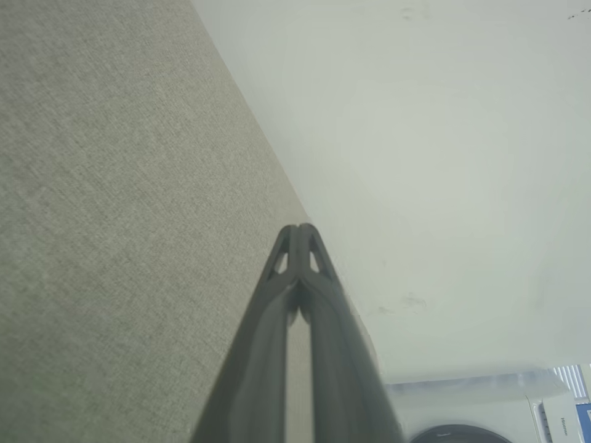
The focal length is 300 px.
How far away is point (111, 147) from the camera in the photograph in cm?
18.2

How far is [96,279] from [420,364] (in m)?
1.20

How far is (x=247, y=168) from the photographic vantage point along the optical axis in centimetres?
32.8

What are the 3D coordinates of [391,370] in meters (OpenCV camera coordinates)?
(0.358, 0.556, 1.134)

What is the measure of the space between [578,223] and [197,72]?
2.874 ft

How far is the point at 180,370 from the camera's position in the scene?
0.19 meters

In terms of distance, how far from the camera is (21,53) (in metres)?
0.15

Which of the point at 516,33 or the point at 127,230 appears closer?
the point at 127,230

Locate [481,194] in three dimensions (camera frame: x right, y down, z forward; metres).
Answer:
(0.413, -0.062, 0.652)

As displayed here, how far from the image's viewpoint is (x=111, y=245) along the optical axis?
0.552 feet

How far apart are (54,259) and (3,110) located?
0.07 metres

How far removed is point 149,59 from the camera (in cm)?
23.4

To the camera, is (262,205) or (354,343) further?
(262,205)

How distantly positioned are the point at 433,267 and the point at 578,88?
0.49m

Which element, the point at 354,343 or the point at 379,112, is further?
the point at 379,112

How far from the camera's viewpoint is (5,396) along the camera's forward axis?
0.12m

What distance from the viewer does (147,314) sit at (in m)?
0.18
